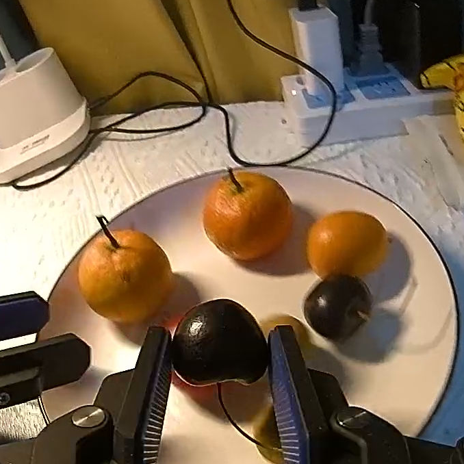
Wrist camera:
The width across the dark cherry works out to 28 millimeters.
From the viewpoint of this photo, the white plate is 158 millimeters away.
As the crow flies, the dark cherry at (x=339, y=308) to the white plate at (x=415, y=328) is 36 millimeters.
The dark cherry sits 158 millimeters from the camera.
